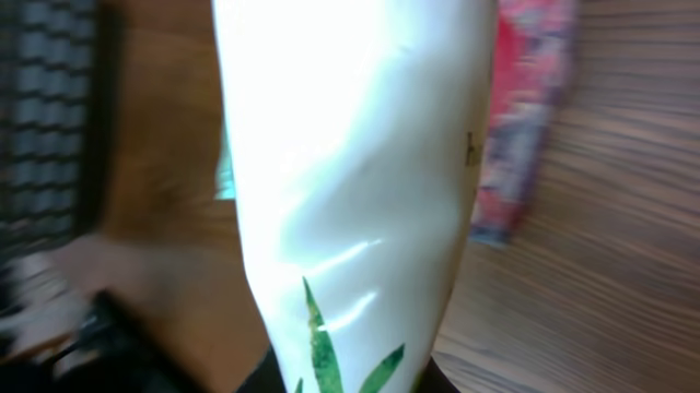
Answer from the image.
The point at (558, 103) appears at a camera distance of 21.0 cm.
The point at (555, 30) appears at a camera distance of 21.0 cm.
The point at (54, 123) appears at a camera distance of 42.4 cm.
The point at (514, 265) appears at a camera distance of 22.5 cm.
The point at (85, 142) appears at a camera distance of 46.1 cm.
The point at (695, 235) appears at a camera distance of 18.0 cm.
